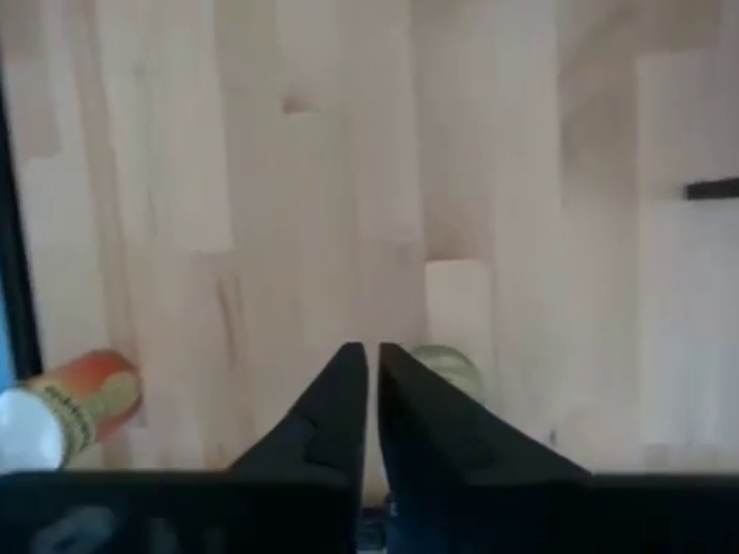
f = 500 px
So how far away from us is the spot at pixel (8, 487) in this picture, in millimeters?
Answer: roughly 32 millimeters
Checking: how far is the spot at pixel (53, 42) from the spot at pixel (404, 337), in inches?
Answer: roughly 14.1 inches
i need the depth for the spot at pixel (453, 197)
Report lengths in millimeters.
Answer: roughly 356 millimeters
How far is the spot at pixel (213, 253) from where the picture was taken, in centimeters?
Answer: roughly 37.8 centimeters
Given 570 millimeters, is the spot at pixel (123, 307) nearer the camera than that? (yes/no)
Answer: yes
